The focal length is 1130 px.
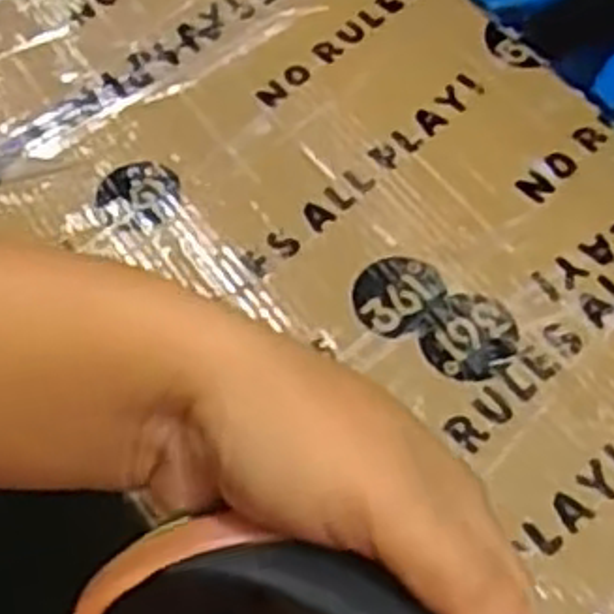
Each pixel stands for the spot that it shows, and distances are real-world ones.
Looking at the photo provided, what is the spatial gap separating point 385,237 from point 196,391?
178mm

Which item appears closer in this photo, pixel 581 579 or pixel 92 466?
pixel 92 466

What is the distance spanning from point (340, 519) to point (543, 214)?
212mm

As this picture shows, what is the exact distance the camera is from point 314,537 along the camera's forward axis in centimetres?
25.8

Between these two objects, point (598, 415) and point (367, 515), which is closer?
point (367, 515)

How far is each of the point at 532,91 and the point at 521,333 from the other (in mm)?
112

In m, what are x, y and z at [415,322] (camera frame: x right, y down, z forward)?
(0.039, 0.005, 0.412)

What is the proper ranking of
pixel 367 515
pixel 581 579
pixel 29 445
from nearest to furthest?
pixel 367 515
pixel 29 445
pixel 581 579

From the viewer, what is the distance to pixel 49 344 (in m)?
0.27

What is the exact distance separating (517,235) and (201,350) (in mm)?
193

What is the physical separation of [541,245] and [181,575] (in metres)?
0.21

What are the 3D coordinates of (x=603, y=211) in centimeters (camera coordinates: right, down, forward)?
(11.0, -3.6, 43.2)

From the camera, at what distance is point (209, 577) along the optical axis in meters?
0.26

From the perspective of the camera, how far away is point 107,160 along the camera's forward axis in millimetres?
453

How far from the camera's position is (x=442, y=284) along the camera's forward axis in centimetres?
41.9

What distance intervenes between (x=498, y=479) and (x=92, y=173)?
19.8 cm

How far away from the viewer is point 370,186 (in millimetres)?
443

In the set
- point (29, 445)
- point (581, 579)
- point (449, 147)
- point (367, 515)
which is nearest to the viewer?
point (367, 515)

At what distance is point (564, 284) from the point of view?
418mm

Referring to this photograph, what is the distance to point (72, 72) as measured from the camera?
474mm

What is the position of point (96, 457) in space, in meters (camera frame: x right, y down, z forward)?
(-0.053, 0.038, 0.285)

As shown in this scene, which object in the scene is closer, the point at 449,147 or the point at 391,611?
the point at 391,611

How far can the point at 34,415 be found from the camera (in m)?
0.28
